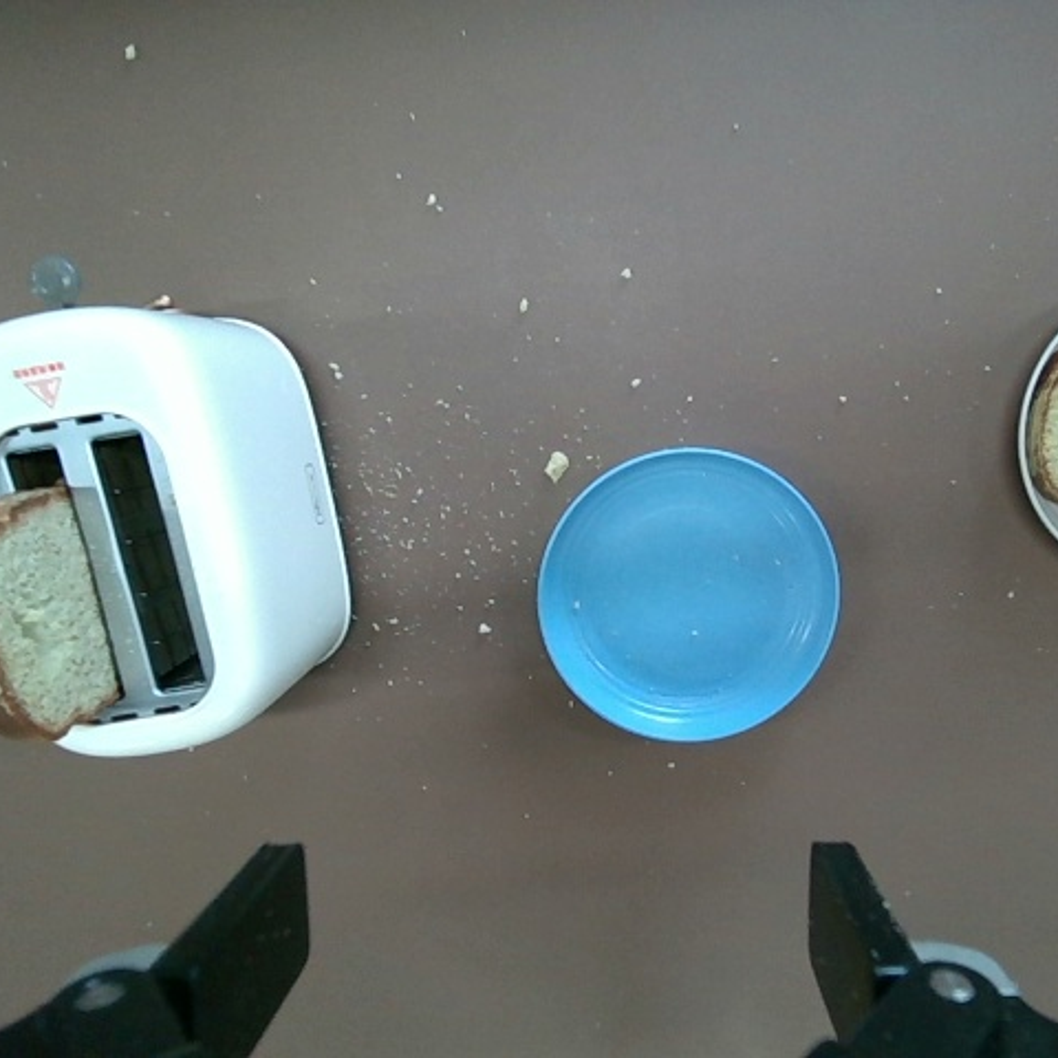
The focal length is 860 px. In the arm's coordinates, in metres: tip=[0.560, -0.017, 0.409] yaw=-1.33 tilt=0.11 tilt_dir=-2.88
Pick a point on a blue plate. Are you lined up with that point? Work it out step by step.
Blue plate: at (688, 574)
Going straight down, the gripper lands at: (598, 512)
Error right in the image ≈ 0.059 m
Error up in the image ≈ -0.044 m
Image right, in the arm's axes = (cos(yaw), sin(yaw)) = (cos(-1.33), sin(-1.33)) = (0.238, -0.971)
Image up, in the arm's axes = (-sin(yaw), cos(yaw)) = (0.971, 0.238)
Move = error right × image right + error up × image up = 0.059 × (0.238, -0.971) + (-0.044) × (0.971, 0.238) = (-0.029, -0.068) m
Goal = tip + move = (0.560, -0.017) + (-0.029, -0.068) = (0.531, -0.085) m
Length of the move = √((-0.029)² + (-0.068)²) = 0.074 m
Lined up (within 0.02 m)? 0.074 ≥ 0.02, so no
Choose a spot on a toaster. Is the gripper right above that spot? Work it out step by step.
Toaster: at (175, 424)
Going straight down, the gripper lands at: (598, 512)
Error right in the image ≈ -0.196 m
Error up in the image ≈ 0.072 m
Image right, in the arm's axes = (cos(yaw), sin(yaw)) = (cos(-1.33), sin(-1.33)) = (0.238, -0.971)
Image up, in the arm's axes = (-sin(yaw), cos(yaw)) = (0.971, 0.238)
Move = error right × image right + error up × image up = -0.196 × (0.238, -0.971) + 0.072 × (0.971, 0.238) = (0.023, 0.207) m
Goal = tip + move = (0.560, -0.017) + (0.023, 0.207) = (0.583, 0.190) m
Length of the move = √(0.023² + 0.207²) = 0.208 m
Lined up (within 0.02 m)? 0.208 ≥ 0.02, so no
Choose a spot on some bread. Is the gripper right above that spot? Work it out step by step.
Bread: at (23, 633)
Going straight down, the gripper lands at: (598, 512)
Error right in the image ≈ -0.246 m
Error up in the image ≈ -0.014 m
Image right, in the arm's axes = (cos(yaw), sin(yaw)) = (cos(-1.33), sin(-1.33)) = (0.238, -0.971)
Image up, in the arm's axes = (-sin(yaw), cos(yaw)) = (0.971, 0.238)
Move = error right × image right + error up × image up = -0.246 × (0.238, -0.971) + (-0.014) × (0.971, 0.238) = (-0.072, 0.236) m
Goal = tip + move = (0.560, -0.017) + (-0.072, 0.236) = (0.488, 0.219) m
Length of the move = √((-0.072)² + 0.236²) = 0.247 m
Lined up (within 0.02 m)? 0.247 ≥ 0.02, so no
